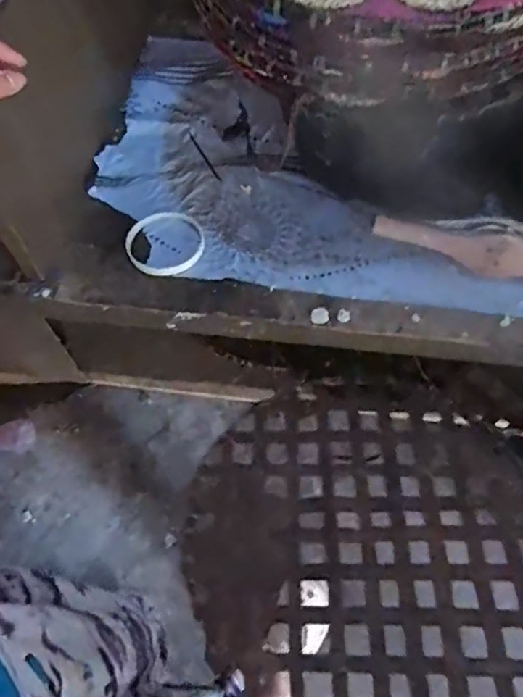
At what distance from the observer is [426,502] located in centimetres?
62.3

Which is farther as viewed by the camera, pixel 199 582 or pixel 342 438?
pixel 342 438

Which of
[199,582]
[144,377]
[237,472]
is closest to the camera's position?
[199,582]

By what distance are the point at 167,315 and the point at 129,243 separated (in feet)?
0.346

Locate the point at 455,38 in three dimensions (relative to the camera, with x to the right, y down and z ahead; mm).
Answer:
(147, -236, 404)

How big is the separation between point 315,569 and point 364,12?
514 mm

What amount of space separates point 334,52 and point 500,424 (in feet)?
2.016

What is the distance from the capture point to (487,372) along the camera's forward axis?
85.3 centimetres

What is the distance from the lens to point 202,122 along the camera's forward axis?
2.580 feet

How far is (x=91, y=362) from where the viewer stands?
3.025 ft

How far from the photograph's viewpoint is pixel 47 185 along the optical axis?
0.716 metres

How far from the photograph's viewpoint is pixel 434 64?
42.5cm

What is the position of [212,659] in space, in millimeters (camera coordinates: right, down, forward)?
(-42, 286, 561)

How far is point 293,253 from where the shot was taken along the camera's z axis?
0.676 meters

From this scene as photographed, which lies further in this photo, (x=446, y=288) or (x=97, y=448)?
(x=97, y=448)

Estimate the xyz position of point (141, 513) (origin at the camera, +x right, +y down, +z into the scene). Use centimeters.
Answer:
(-25.5, 35.1, 129.5)

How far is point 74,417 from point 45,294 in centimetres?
77.6

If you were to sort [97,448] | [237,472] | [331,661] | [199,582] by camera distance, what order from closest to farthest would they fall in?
1. [331,661]
2. [199,582]
3. [237,472]
4. [97,448]

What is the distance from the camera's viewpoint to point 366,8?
41.0 centimetres

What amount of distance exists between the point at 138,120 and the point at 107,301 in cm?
29.7

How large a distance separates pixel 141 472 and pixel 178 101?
823 mm

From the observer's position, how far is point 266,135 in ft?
2.491

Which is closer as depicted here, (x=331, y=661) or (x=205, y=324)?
(x=331, y=661)
